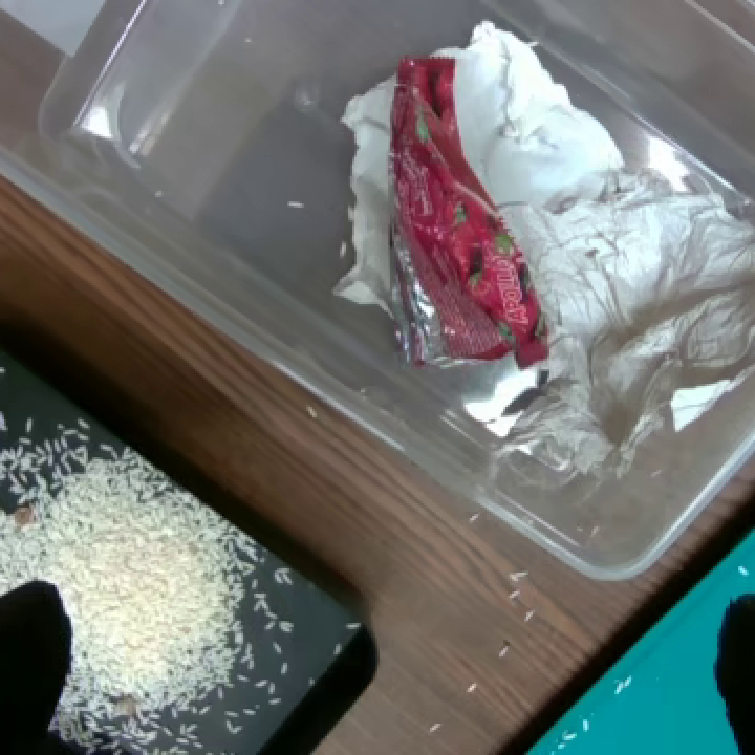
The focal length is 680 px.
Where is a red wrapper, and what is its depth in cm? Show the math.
Position in the image: (466, 296)
Opposite edges: (445, 60), (476, 360)
Size in the image = √((476 − 445)² + (360 − 60)²) = 302 px
Physical size ≈ 12.1 cm
Distance from the camera = focal length × physical size ÷ size in the image = 680 × 12.1 ÷ 302 = 27.2 cm
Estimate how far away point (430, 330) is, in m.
0.284
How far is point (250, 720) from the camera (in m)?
0.356
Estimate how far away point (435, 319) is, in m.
0.280
